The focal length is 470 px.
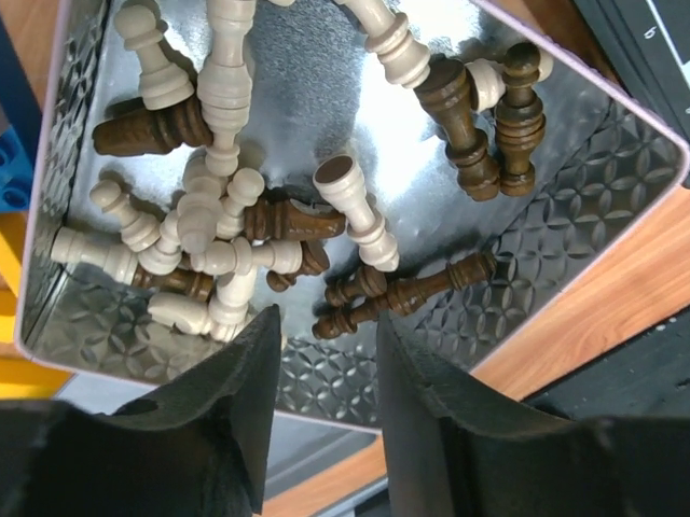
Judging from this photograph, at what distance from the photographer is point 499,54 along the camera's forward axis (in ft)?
0.513

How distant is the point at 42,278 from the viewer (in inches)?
6.37

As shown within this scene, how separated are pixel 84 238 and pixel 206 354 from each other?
0.237 feet

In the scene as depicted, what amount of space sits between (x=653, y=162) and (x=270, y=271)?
146 millimetres

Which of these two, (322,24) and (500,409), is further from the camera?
(322,24)

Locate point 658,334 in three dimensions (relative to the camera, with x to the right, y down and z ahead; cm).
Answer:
(18.4, 4.5, 27.6)

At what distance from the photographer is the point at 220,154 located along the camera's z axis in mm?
157

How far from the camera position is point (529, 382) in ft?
0.980

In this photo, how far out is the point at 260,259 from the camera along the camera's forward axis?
0.185 m

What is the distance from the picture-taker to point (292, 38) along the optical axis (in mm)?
149

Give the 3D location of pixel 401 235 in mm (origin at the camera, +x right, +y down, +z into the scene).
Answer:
(25, -10, 206)

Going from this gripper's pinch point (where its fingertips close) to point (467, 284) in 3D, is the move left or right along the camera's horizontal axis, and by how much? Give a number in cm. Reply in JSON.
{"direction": "right", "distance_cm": 5.9}

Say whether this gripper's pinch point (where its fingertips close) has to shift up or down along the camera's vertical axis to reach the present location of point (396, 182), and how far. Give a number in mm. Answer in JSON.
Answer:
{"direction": "up", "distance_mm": 49}

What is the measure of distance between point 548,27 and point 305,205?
0.104 meters

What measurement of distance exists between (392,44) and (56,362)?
162 millimetres

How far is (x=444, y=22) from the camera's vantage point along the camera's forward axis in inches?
5.84

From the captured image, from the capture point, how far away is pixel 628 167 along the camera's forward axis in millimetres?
162

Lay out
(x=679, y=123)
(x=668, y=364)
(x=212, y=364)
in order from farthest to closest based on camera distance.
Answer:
(x=668, y=364) → (x=679, y=123) → (x=212, y=364)

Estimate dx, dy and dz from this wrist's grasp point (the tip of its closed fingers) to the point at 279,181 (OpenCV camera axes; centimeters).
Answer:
(-2.0, -4.9, 3.3)

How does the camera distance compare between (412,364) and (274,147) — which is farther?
(274,147)

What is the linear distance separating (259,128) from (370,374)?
14.1 cm

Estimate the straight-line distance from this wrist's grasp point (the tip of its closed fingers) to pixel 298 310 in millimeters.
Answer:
78

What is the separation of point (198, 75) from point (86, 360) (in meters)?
0.117

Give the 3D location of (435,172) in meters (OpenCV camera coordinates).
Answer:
(0.036, -0.034, 0.187)

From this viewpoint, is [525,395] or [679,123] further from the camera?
[525,395]

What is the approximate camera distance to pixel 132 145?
0.148 m

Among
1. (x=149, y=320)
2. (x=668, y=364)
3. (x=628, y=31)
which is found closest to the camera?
(x=628, y=31)
